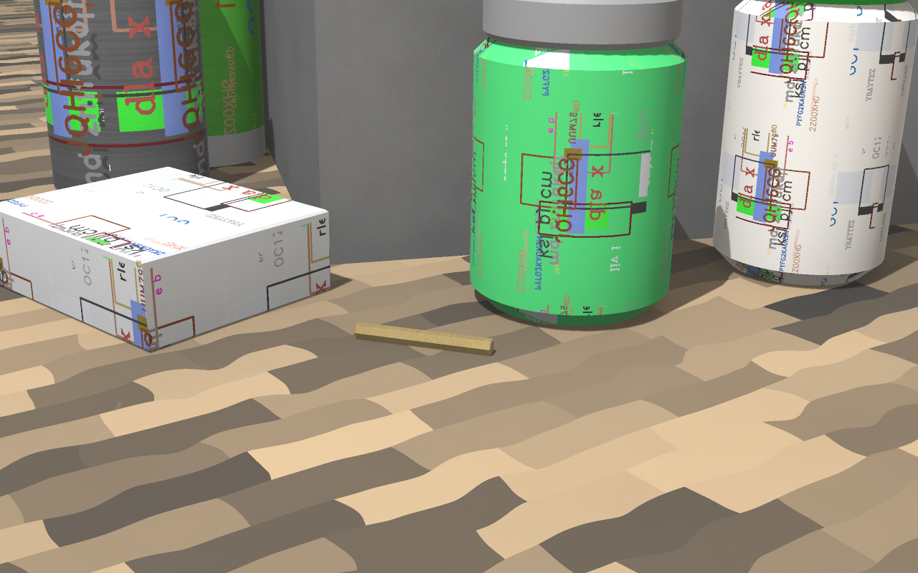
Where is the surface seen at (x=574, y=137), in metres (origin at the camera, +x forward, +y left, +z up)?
(0.327, -0.034, 0.043)

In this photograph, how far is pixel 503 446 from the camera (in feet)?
0.91

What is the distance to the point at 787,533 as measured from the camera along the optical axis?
24.3 centimetres

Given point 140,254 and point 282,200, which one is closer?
point 140,254

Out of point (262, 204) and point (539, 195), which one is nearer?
point (539, 195)

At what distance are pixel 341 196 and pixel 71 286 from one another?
0.321 feet

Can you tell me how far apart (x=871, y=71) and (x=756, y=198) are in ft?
0.18

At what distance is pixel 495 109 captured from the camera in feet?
1.11

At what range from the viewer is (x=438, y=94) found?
15.56 inches

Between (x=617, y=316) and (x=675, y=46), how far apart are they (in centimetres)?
8.5

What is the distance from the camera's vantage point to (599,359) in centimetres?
32.9

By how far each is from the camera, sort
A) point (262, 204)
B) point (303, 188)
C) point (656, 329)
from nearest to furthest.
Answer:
point (656, 329) → point (262, 204) → point (303, 188)

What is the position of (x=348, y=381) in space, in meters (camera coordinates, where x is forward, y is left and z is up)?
(0.313, 0.031, -0.026)

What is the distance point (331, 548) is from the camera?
23.5 cm

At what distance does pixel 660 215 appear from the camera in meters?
0.35

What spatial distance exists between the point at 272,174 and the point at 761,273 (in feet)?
0.79

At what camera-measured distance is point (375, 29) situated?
1.254ft

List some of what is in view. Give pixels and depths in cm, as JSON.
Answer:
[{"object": "jar", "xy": [576, 157], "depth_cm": 32.9}, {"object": "box", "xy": [163, 253], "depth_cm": 32.6}]
